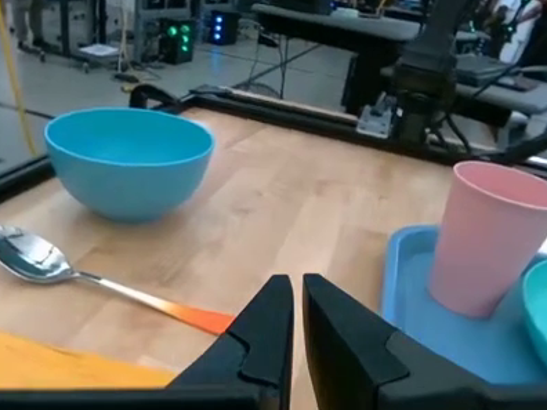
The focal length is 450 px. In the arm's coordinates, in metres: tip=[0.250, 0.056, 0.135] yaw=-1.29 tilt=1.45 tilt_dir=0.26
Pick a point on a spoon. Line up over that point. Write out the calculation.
Spoon: pixel (28, 253)
Spot straight below the gripper: below the picture
Offset right in the picture ≈ -0.160 m
Offset up in the picture ≈ 0.194 m
Picture right, in the arm's axes = (cos(yaw), sin(yaw)) = (cos(-1.29), sin(-1.29)) = (0.277, -0.961)
Picture up, in the arm's axes = (-sin(yaw), cos(yaw)) = (0.961, 0.277)
Move = offset right · picture right + offset up · picture up = -0.160 · (0.277, -0.961) + 0.194 · (0.961, 0.277) = (0.142, 0.207) m
New position = tip + move = (0.250, 0.056) + (0.142, 0.207) = (0.392, 0.263) m
Length of the move = √(0.142² + 0.207²) = 0.251 m
Lined up already (within 0.02 m)? 0.251 ≥ 0.02, so no
